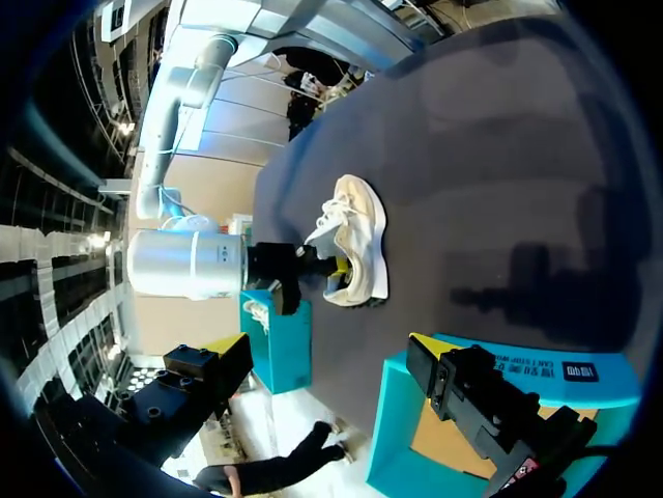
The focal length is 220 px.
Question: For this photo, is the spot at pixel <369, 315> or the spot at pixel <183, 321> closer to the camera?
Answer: the spot at pixel <369, 315>

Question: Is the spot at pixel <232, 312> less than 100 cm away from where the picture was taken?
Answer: no

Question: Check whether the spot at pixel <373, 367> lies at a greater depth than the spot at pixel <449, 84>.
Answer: yes

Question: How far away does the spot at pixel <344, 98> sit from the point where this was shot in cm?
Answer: around 56.1 cm

